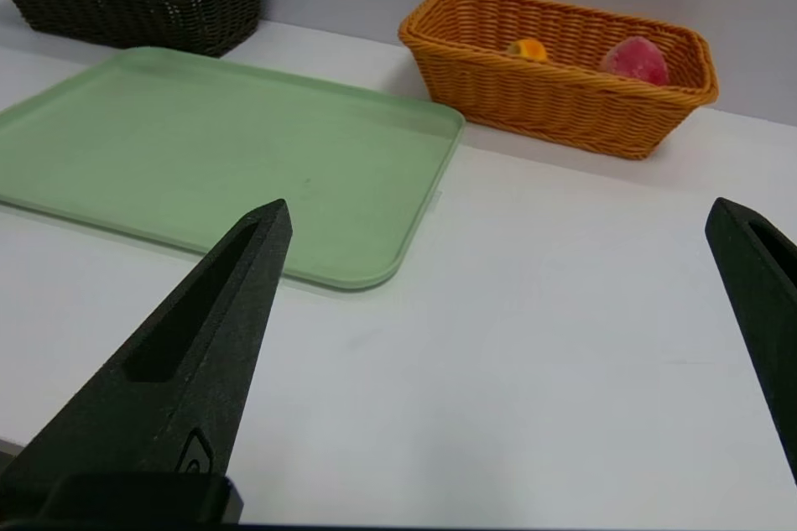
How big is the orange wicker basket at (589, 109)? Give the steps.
Actual size ~ 26.9 cm
Edges: (402, 41), (709, 103)
Apparent size = sqrt((709 - 402)**2 + (103 - 41)**2) = 313 px
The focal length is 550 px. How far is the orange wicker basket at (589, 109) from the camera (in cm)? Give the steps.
Distance from the camera = focal length * actual size / apparent size = 550 * 26.9 / 313 = 47.3 cm
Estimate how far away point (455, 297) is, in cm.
37.1
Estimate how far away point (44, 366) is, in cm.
30.0
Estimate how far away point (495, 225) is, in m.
0.435
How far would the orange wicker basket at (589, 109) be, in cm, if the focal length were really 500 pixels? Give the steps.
Distance from the camera = focal length * actual size / apparent size = 500 * 26.9 / 313 = 43.0 cm
